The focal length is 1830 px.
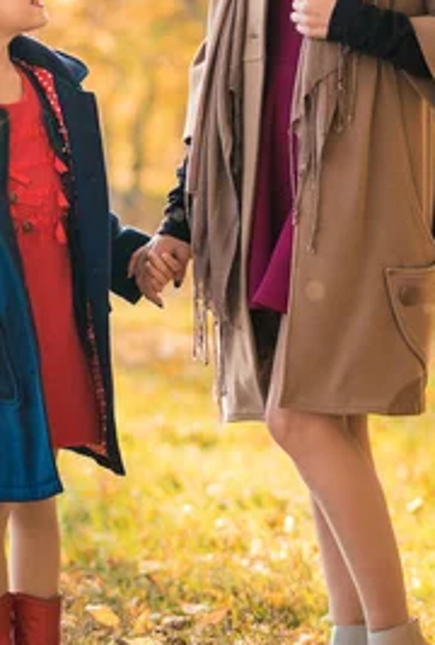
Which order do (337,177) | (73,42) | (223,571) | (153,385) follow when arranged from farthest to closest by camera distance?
(73,42) → (153,385) → (223,571) → (337,177)

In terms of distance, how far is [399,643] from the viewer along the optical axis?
4258 millimetres

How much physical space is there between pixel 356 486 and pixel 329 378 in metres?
0.30

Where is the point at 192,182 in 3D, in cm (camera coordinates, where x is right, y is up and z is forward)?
(-6, 33, 432)

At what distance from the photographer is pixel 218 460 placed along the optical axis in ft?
26.6

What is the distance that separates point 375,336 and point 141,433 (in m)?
4.86

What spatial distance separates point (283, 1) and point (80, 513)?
131 inches

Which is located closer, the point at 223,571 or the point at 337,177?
the point at 337,177

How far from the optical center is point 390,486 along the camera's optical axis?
7421 millimetres

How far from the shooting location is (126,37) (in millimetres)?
22017

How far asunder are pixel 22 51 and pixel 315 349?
45.7 inches

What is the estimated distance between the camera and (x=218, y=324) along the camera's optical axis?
4331mm

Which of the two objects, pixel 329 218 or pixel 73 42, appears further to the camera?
pixel 73 42

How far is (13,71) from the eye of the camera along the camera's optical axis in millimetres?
4552

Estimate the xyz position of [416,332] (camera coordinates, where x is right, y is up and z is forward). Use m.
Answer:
(0.45, -0.02, 4.14)

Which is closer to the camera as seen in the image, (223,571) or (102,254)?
(102,254)

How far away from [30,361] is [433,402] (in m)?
5.81

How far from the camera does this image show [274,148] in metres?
4.22

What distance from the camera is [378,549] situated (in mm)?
4228

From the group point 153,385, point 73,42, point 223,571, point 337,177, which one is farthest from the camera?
point 73,42

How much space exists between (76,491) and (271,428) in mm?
3398

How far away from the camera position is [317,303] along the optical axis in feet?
13.3

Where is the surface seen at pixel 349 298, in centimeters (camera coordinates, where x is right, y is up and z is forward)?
(29, 5, 407)
